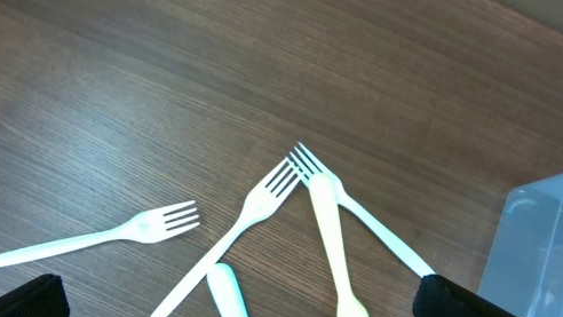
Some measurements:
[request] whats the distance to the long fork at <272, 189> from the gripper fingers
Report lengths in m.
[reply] approximately 0.235 m
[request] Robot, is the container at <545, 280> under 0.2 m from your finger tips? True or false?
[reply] false
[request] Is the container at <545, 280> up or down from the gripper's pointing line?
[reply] down
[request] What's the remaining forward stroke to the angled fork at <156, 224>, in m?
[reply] approximately 0.183 m
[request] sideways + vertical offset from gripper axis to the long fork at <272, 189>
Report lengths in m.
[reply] right: 0.026 m and down: 0.095 m
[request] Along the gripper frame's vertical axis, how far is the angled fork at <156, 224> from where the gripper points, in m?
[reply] down: 0.111 m
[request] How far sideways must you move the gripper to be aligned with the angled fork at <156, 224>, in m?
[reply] left: 0.073 m
